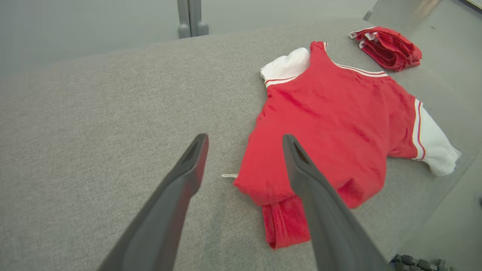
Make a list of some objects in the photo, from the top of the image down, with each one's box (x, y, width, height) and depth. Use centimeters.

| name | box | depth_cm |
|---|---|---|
| folded red cloth | [349, 27, 73, 45] | 38.9 |
| red shirt | [234, 42, 192, 206] | 28.4 |

